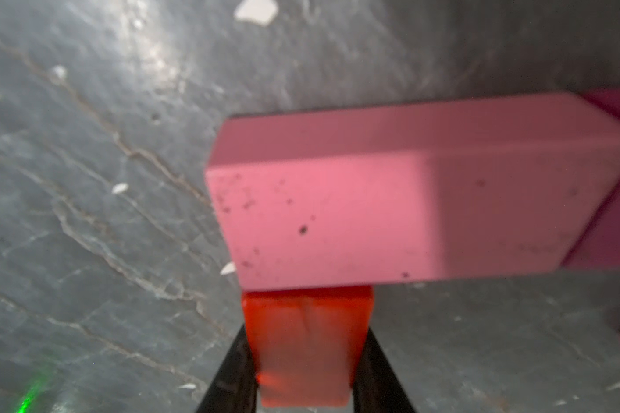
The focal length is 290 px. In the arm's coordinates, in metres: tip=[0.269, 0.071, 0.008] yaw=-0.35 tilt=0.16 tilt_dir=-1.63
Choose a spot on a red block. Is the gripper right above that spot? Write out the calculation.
Red block: at (303, 365)
Spot straight below the gripper: (310, 336)
Offset right in the image: about -0.002 m
Offset up in the image: about 0.009 m (measured parallel to the ground, though from here the point appears below the landing spot)
Image right, in the arm's axes = (cos(yaw), sin(yaw)) = (cos(-0.35), sin(-0.35)) = (0.939, -0.343)
Image up, in the arm's axes = (-sin(yaw), cos(yaw)) = (0.343, 0.939)
Move = offset right * image right + offset up * image up = -0.002 * (0.939, -0.343) + 0.009 * (0.343, 0.939) = (0.001, 0.009) m
New position = tip + move = (0.269, 0.071) + (0.001, 0.009) = (0.270, 0.080) m
Length of the move = sqrt(0.001^2 + 0.009^2) = 0.009 m
Lined up (within 0.02 m)? 0.009 < 0.02, so yes
